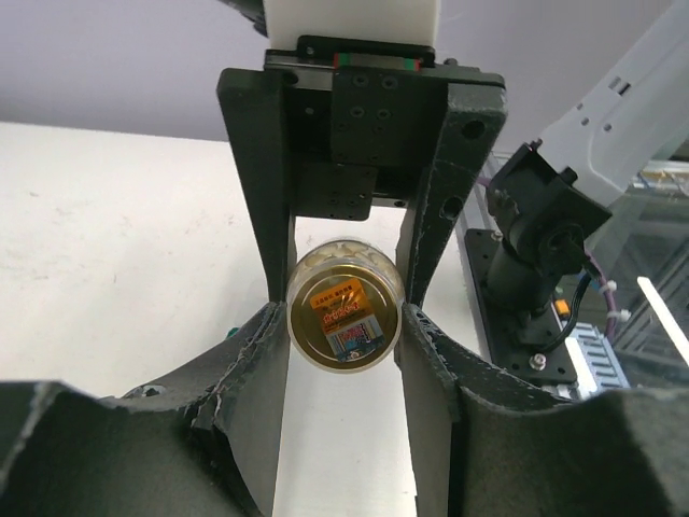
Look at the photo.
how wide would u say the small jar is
1.5 inches.
